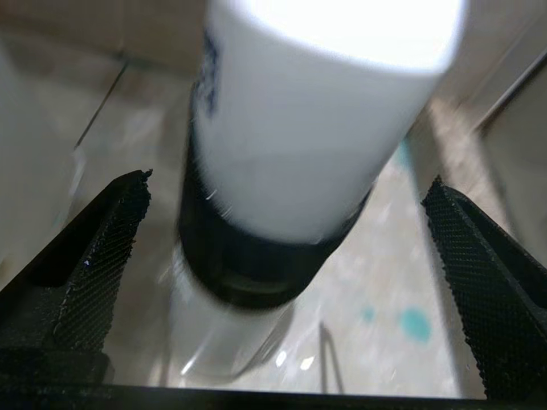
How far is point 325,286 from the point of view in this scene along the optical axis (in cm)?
30.0

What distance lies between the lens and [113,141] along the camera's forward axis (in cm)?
32.6

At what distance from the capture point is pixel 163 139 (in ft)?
1.127

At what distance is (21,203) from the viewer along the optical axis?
217 millimetres

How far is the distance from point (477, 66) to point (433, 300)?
215 mm

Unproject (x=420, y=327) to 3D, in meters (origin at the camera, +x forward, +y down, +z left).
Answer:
(0.301, 0.098, -0.118)

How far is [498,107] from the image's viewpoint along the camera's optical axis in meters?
0.359

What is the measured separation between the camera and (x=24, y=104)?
213mm

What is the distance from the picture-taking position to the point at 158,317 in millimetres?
250

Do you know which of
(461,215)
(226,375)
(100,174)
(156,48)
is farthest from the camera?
(156,48)

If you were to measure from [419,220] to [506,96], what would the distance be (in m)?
0.138

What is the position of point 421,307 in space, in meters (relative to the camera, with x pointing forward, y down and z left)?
(0.312, 0.086, -0.123)

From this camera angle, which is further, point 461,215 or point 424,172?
point 424,172

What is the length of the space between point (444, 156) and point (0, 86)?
0.362 m

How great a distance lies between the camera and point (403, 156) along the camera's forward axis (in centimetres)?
41.2

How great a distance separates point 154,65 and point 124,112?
0.082 m

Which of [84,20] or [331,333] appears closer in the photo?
[331,333]

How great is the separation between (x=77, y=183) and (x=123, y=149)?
5.3 cm

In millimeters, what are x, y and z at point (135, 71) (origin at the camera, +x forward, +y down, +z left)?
(387, -145, 149)

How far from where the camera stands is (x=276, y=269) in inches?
4.37

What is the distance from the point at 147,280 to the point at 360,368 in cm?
16.8

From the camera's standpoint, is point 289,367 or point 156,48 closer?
point 289,367

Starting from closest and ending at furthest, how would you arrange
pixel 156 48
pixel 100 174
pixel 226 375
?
pixel 226 375, pixel 100 174, pixel 156 48
